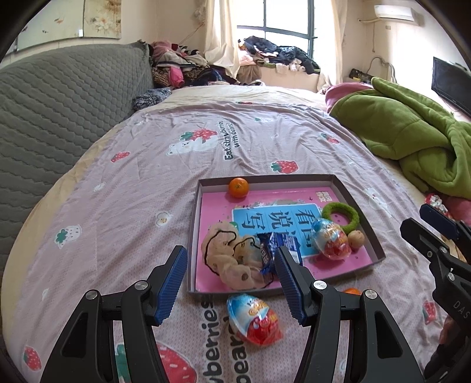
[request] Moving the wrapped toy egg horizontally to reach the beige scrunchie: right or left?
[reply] left
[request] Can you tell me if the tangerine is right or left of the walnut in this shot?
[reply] left
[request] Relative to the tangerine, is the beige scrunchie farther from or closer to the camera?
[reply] closer
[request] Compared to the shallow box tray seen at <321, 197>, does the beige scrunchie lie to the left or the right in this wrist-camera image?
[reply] left
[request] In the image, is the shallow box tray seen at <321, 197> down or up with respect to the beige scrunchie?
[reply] up
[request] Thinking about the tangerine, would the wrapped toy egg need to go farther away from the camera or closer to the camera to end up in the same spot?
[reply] farther
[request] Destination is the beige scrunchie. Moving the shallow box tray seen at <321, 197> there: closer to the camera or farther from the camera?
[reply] closer
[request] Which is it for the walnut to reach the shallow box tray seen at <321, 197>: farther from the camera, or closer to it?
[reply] farther
